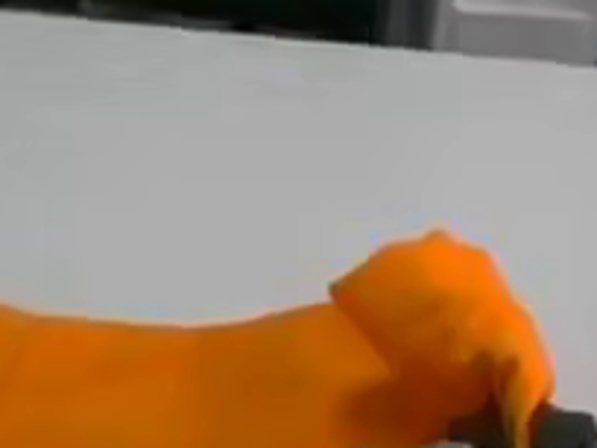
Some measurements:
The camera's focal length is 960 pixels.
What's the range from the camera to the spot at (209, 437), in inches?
12.2 in
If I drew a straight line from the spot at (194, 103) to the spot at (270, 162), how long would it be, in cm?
7.0 cm
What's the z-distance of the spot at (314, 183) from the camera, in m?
0.477 m
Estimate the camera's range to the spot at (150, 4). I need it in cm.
188.2 cm
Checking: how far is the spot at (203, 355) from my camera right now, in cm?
33.1 cm
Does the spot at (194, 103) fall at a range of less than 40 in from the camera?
yes
